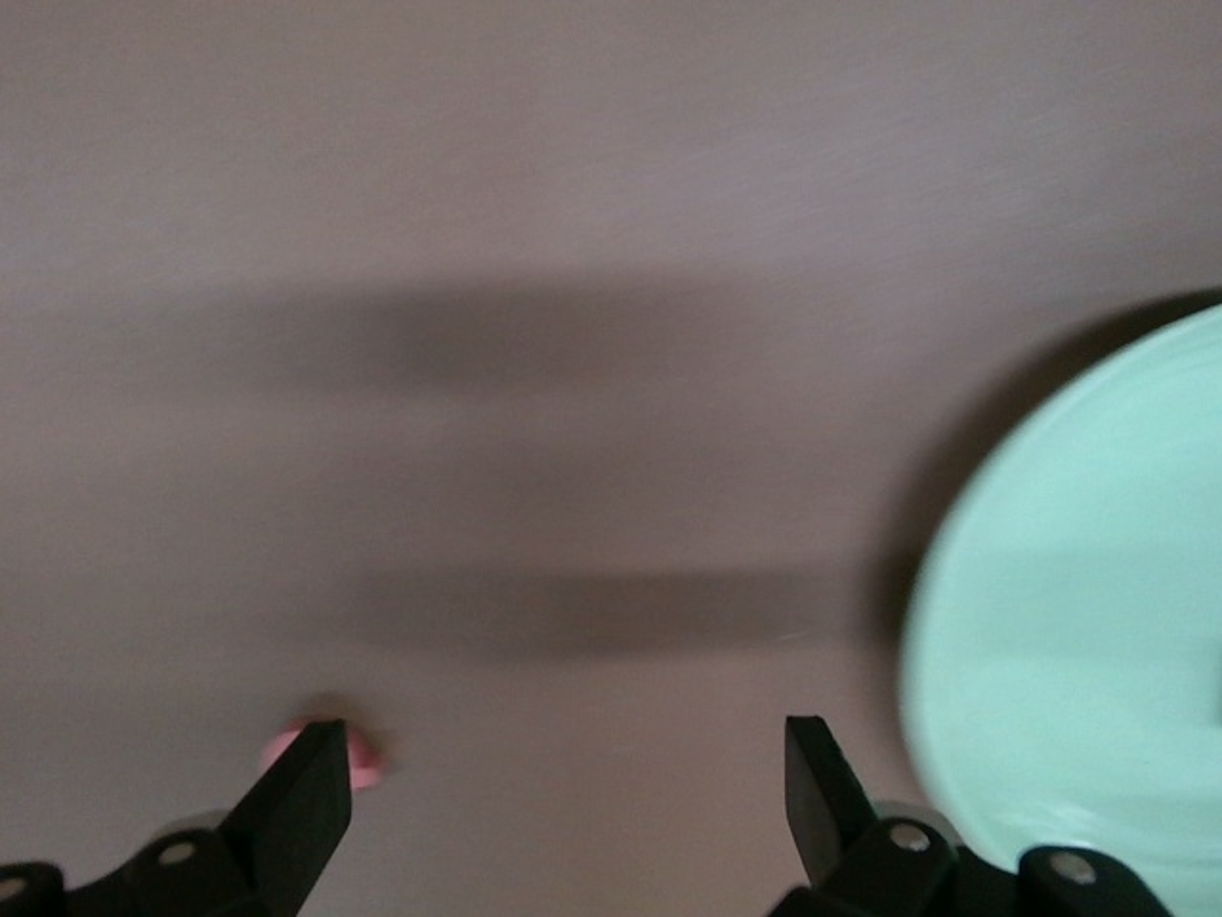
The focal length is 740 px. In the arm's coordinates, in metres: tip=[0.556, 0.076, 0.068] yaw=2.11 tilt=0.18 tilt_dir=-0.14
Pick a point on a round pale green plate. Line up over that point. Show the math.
Round pale green plate: pixel (1070, 652)
Going straight down, the gripper lands at: (604, 591)
Gap right in the image ≈ 0.142 m
Gap up in the image ≈ -0.014 m
Image right, in the arm's axes = (cos(yaw), sin(yaw)) = (cos(2.11), sin(2.11)) = (-0.513, 0.858)
Image up, in the arm's axes = (-sin(yaw), cos(yaw)) = (-0.858, -0.513)
Move = gap right × image right + gap up × image up = 0.142 × (-0.513, 0.858) + (-0.014) × (-0.858, -0.513) = (-0.061, 0.129) m
New position = tip + move = (0.556, 0.076) + (-0.061, 0.129) = (0.495, 0.205) m
Length of the move = √((-0.061)² + 0.129²) = 0.143 m
Lined up to begin with (within 0.02 m)? 0.143 ≥ 0.02, so no
